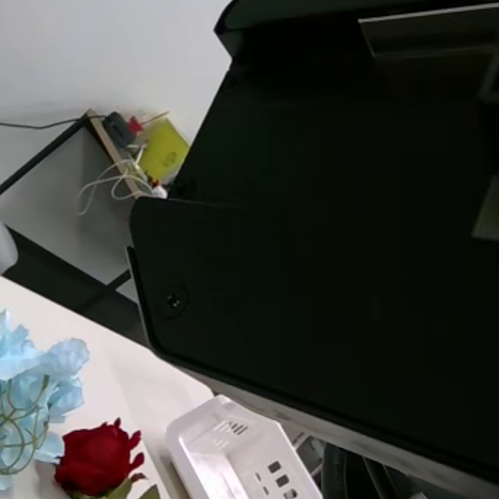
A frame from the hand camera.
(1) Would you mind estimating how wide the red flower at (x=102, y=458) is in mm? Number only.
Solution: 69
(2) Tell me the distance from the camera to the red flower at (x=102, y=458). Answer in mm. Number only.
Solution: 516
